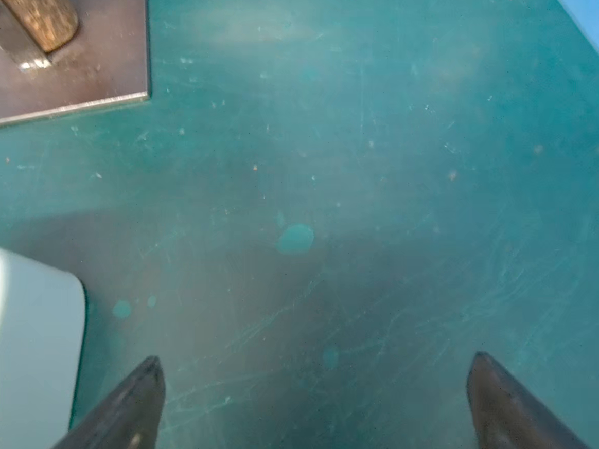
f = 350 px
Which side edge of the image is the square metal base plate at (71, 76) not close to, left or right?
Right.
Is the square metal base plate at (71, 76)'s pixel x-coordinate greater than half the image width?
No.
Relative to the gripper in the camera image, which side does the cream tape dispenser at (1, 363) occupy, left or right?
Left.
